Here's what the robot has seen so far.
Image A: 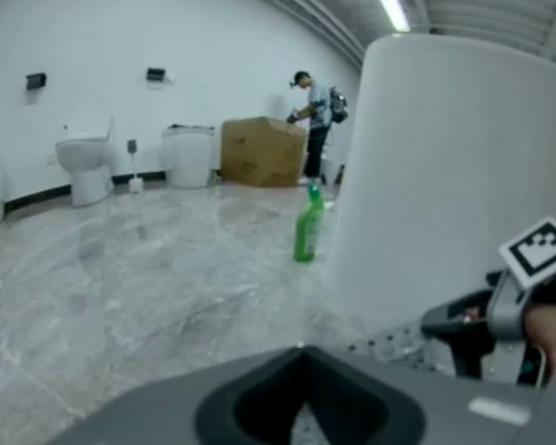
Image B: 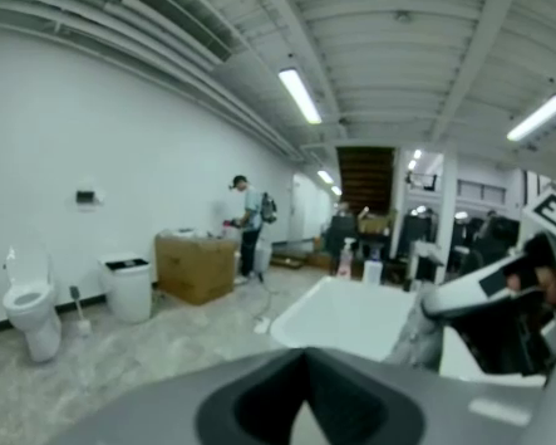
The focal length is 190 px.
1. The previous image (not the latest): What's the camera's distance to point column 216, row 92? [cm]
194.5
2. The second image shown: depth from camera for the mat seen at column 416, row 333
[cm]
13.5
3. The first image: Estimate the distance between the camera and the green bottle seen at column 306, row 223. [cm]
53.0
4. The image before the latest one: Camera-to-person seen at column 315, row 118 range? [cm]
220.0
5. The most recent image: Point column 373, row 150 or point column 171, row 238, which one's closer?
point column 171, row 238
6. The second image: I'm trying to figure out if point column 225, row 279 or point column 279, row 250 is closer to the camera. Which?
point column 225, row 279
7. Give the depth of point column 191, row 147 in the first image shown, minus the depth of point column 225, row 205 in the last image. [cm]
-171.5
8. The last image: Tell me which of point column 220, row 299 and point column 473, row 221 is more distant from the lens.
point column 473, row 221
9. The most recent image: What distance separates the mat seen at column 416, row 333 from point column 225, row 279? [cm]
211.6
